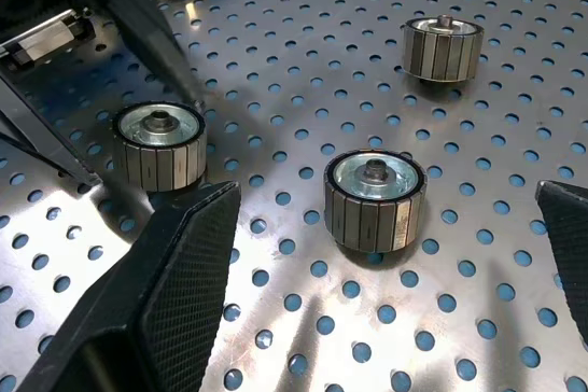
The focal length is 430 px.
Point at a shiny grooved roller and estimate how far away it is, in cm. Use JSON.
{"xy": [158, 154], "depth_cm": 15.4}
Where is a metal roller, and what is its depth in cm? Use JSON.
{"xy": [374, 186], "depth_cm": 14.2}
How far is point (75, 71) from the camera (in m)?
0.23
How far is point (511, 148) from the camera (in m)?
0.18
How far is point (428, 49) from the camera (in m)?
0.18
